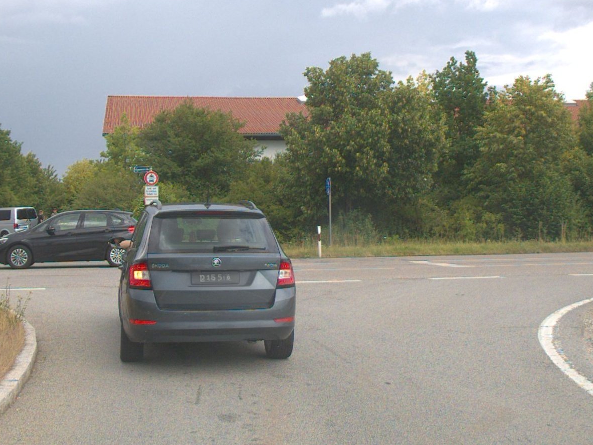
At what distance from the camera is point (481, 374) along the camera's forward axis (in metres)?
7.34

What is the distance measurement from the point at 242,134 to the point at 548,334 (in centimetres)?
4273

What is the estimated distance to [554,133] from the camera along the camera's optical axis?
124ft

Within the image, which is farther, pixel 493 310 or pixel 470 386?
pixel 493 310

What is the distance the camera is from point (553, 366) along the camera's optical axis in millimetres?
7726

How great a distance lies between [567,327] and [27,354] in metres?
6.22

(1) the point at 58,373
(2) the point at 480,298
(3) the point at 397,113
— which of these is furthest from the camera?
(3) the point at 397,113

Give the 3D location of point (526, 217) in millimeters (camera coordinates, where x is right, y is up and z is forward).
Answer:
(10224, 220, 36592)

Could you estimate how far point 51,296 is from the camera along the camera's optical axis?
524 inches

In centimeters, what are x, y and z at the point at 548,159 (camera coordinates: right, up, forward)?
(1202, 290, 3930)

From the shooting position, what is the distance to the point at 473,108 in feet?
144

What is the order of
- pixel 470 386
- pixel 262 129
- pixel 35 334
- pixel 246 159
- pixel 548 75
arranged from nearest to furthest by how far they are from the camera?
pixel 470 386, pixel 35 334, pixel 548 75, pixel 246 159, pixel 262 129

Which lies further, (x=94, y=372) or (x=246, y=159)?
(x=246, y=159)

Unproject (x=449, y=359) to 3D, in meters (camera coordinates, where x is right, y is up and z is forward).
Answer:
(1.48, -1.26, 7.96)

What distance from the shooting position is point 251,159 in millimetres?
43981

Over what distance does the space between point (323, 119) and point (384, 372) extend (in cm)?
3100

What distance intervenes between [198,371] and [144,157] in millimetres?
34718

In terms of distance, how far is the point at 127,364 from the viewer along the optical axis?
7.08 meters

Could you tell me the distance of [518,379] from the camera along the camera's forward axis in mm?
7303

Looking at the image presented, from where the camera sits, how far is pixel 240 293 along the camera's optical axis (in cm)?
702

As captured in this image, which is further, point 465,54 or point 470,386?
point 465,54

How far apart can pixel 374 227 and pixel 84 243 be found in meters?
20.5

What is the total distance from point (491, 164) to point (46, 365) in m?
34.1
